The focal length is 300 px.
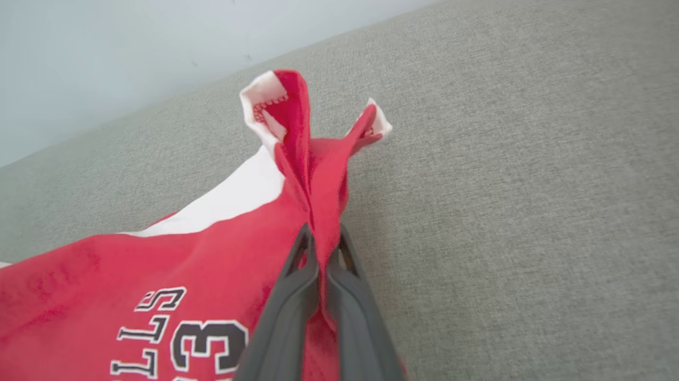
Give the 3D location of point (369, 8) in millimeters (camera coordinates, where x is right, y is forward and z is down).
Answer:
(44, 424, -262)

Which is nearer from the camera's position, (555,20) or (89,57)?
(555,20)

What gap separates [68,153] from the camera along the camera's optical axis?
0.327 m

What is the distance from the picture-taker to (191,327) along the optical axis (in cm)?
10.1

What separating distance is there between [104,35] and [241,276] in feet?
1.689

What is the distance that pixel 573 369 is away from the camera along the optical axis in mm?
117

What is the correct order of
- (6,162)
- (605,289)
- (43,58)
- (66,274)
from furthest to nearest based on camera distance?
(6,162) > (43,58) > (66,274) > (605,289)

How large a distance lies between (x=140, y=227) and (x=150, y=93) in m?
0.413

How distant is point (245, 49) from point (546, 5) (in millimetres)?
400

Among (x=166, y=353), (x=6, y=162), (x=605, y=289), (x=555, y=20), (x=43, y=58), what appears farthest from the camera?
(x=6, y=162)

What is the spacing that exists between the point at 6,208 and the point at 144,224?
0.247 meters

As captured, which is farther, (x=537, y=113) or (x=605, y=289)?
(x=537, y=113)

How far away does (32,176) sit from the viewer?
0.326 meters

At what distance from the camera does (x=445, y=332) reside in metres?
0.134

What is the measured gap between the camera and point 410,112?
0.201m

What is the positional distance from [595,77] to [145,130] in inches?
14.59

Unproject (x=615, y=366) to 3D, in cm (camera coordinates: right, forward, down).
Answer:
(10.6, 11.4, 6.8)

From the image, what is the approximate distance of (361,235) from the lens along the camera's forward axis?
0.166 m

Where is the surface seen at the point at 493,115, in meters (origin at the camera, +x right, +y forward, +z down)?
(0.093, 0.182, -0.045)

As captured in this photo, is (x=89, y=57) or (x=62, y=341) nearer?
(x=62, y=341)

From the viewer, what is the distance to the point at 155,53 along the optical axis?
1.489 ft

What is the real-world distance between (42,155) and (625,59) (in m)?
0.580

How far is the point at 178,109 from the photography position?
299 mm
